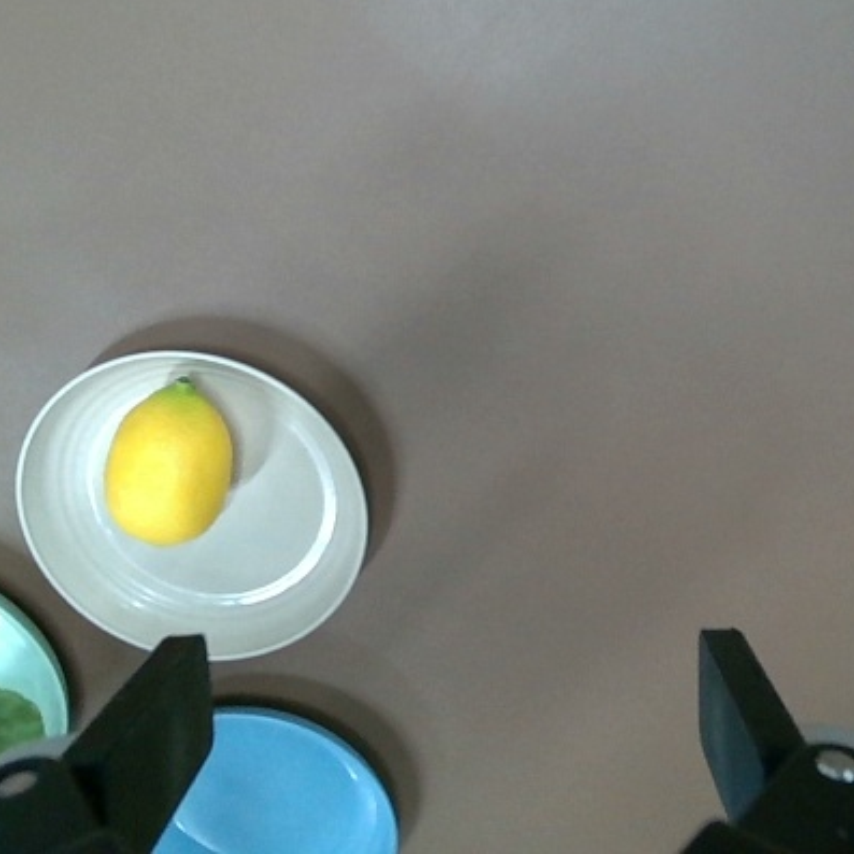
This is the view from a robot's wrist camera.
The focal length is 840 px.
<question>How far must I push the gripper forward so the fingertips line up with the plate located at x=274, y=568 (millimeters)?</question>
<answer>318 millimeters</answer>
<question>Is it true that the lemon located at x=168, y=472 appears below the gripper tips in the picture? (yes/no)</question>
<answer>No</answer>
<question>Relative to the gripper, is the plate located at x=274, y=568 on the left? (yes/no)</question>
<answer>Yes</answer>
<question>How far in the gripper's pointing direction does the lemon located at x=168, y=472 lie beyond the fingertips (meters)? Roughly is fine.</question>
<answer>0.25 meters</answer>
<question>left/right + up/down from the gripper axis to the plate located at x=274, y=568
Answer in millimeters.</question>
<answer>126 millimeters to the left, then 112 millimeters down</answer>
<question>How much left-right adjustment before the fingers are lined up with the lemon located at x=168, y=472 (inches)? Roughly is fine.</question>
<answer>6 inches to the left</answer>
